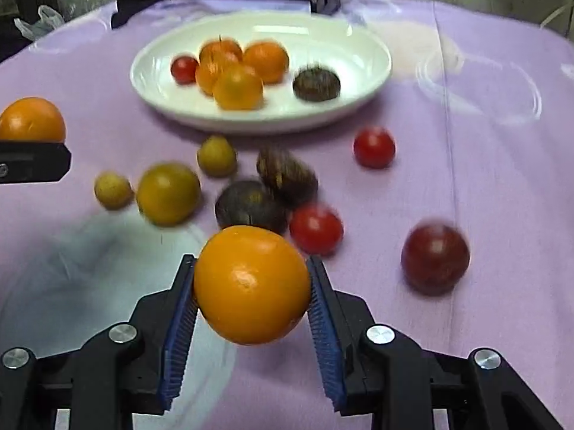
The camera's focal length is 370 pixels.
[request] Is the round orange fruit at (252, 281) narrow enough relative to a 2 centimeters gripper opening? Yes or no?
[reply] No.
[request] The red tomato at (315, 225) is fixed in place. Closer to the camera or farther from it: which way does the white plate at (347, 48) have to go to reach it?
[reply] Closer.
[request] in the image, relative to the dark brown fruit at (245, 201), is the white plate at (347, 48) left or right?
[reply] Right.
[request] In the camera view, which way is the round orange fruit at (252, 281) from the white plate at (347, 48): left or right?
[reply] Left.
